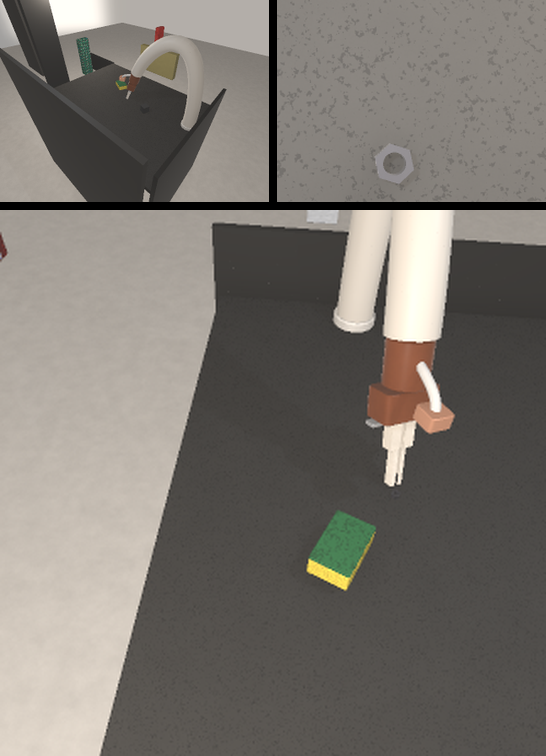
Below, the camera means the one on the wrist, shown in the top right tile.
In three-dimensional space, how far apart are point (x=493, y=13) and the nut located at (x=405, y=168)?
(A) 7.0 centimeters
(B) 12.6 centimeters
A
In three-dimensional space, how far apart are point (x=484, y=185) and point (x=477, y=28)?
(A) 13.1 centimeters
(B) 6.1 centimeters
B
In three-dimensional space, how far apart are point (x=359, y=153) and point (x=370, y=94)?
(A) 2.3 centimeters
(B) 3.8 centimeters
A
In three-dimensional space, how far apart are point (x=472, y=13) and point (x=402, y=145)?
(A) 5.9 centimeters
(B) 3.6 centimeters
A
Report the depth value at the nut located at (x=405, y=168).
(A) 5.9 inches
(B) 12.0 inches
A
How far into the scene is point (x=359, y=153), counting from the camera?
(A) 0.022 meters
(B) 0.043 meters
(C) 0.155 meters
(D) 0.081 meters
C
